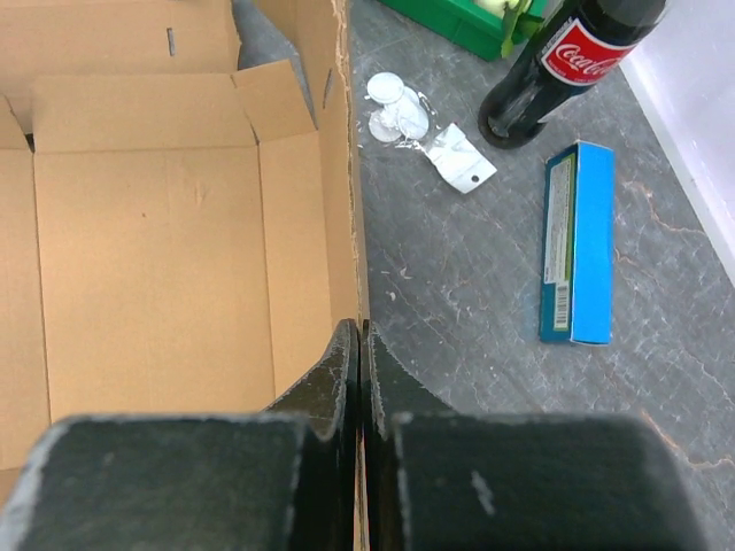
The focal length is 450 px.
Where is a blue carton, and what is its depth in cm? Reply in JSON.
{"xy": [580, 175], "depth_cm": 41.4}
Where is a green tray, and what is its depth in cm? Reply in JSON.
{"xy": [461, 22], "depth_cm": 43.3}
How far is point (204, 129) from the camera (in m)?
0.369
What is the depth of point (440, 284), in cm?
43.4
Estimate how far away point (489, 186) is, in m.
0.456
